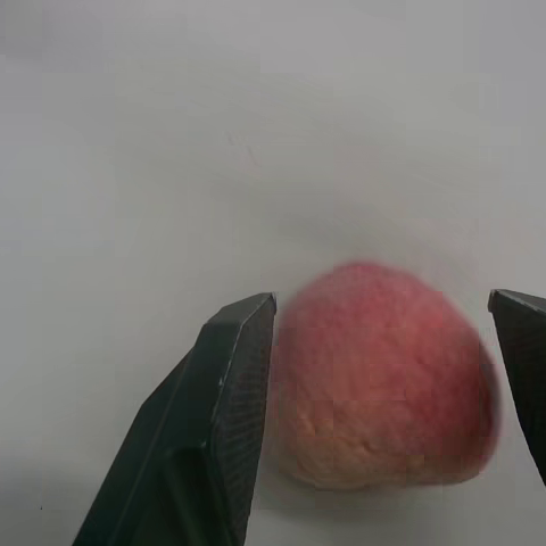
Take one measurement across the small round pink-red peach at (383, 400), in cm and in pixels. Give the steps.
Physical size ≈ 4.6 cm
Endpoints: (383, 265), (383, 486)
Size in pixels = 486 - 265 = 221 px
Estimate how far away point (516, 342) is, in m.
0.085
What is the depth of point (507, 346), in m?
0.088
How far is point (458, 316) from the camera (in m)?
0.091
